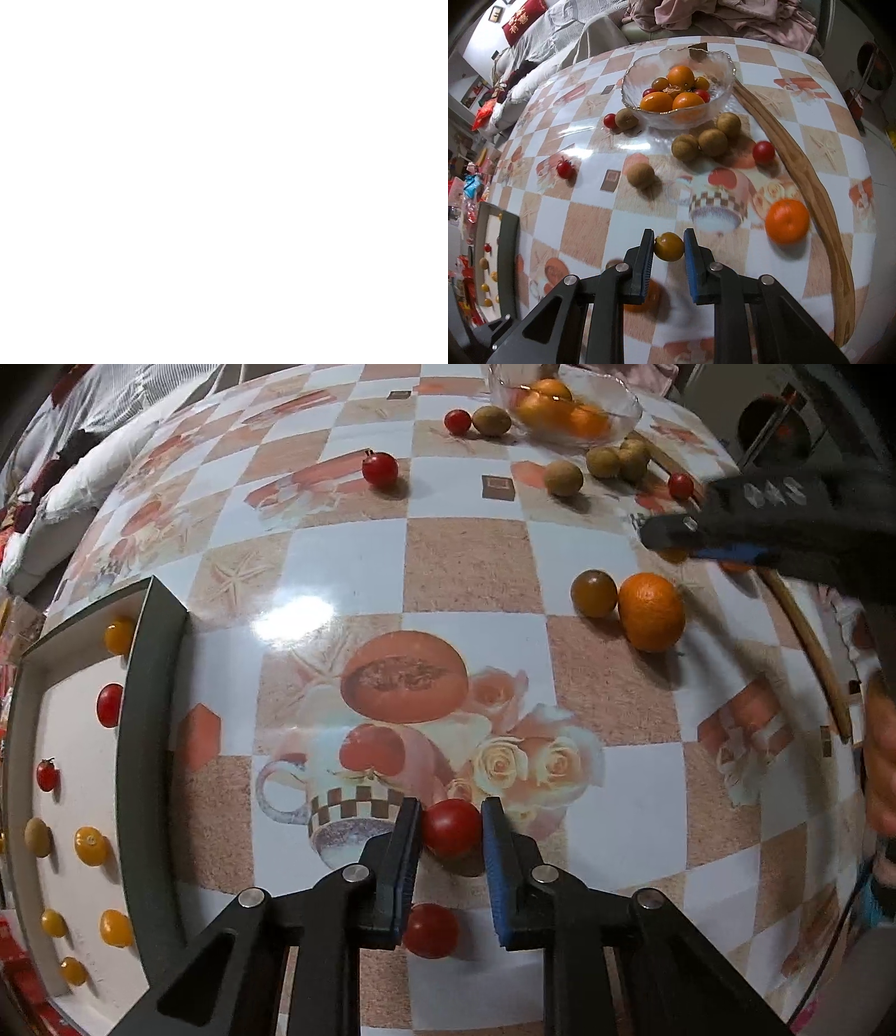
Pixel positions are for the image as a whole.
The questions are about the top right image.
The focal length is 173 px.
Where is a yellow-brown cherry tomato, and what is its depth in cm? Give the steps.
Location: (669, 247)
Endpoints: (669, 231), (669, 262)
Size in the image = 262 - 231 = 31 px
Real size: about 2.1 cm
Depth = focal length * real size / size in the image = 173 * 2.1 / 31 = 11.7 cm
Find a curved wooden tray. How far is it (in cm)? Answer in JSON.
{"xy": [809, 179], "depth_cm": 12.0}
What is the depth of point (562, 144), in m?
0.23
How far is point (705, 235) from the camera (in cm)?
14.1
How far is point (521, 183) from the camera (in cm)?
23.1
